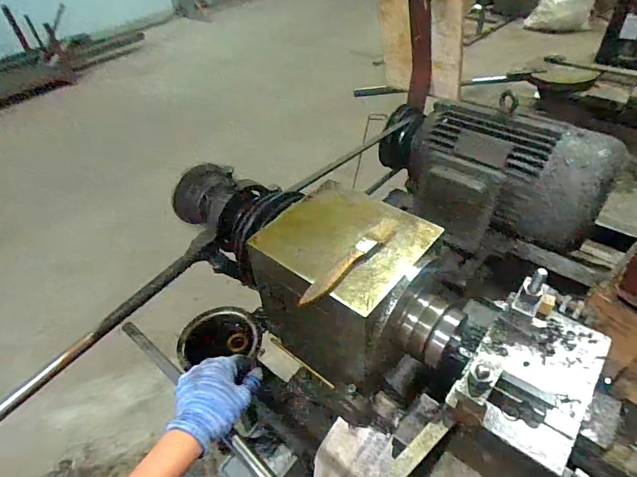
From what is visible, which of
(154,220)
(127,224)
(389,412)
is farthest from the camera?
(154,220)

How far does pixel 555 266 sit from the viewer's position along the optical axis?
2.739ft

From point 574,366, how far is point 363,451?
288 mm

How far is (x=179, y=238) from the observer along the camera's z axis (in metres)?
0.926

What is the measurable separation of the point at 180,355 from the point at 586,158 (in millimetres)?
677

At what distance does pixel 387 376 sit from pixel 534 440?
0.190m

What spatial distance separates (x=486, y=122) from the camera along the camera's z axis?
64.6 centimetres

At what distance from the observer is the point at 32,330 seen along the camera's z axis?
0.480m

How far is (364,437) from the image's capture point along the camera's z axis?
0.548 m

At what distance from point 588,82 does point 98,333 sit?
4.528 ft

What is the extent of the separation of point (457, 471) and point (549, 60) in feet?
4.086

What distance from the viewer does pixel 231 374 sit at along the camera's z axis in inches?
18.12

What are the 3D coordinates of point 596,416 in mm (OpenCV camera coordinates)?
(310, 199, 443)

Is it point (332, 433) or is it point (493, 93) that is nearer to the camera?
point (332, 433)

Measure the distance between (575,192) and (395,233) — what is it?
0.302m

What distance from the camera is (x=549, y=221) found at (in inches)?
23.40

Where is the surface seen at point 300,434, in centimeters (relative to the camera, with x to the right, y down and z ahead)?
(-2.8, 30.7, 62.2)

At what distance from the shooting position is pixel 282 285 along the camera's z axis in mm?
493

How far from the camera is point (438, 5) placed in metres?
0.748

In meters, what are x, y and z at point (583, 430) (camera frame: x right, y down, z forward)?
(0.288, 0.209, 0.432)

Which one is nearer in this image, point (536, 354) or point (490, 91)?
point (536, 354)

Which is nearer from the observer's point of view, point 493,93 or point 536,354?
point 536,354

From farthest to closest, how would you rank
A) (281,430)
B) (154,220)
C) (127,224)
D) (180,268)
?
(154,220) → (127,224) → (281,430) → (180,268)
